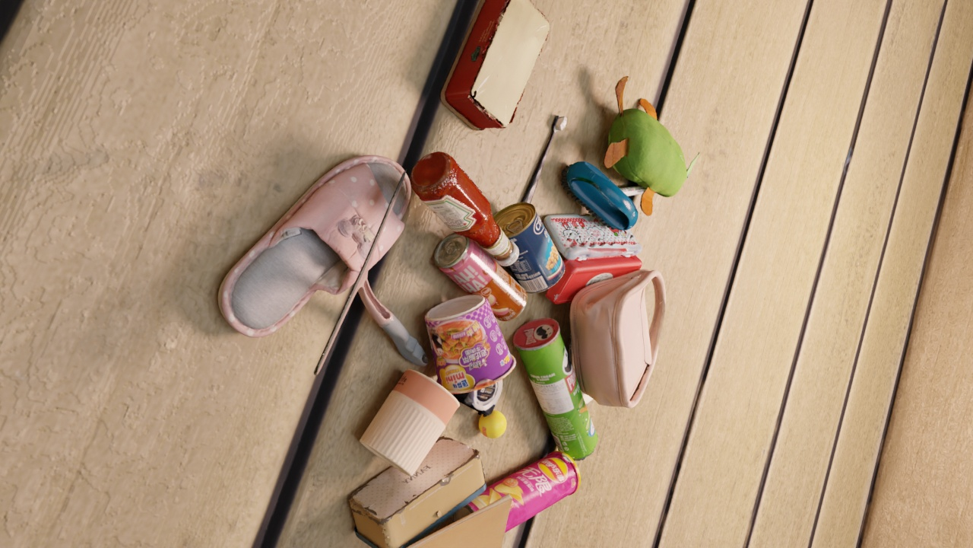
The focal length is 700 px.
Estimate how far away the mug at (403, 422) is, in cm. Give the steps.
Edge pixels: (436, 381), (384, 459)
Actual size ≈ 11.9 cm
Size in pixels = √((436 − 384)² + (459 − 381)²) = 94 px
Distance from the camera = focal length × actual size ÷ size in pixels = 700 × 11.9 ÷ 94 = 88.6 cm
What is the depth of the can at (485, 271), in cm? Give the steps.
Edge pixels: (439, 241), (522, 311)
Actual size ≈ 14.6 cm
Size in pixels = √((522 − 439)² + (311 − 241)²) = 109 px
Distance from the camera = focal length × actual size ÷ size in pixels = 700 × 14.6 ÷ 109 = 93.8 cm
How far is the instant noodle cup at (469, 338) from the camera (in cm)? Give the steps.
Edge pixels: (451, 299), (482, 388)
Actual size ≈ 12.2 cm
Size in pixels = √((482 − 451)² + (388 − 299)²) = 94 px
Distance from the camera = focal length × actual size ÷ size in pixels = 700 × 12.2 ÷ 94 = 90.9 cm
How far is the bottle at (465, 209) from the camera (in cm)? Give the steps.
Edge pixels: (420, 158), (512, 265)
Actual size ≈ 17.0 cm
Size in pixels = √((512 − 420)² + (265 − 158)²) = 141 px
Distance from the camera = focal length × actual size ÷ size in pixels = 700 × 17.0 ÷ 141 = 84.4 cm
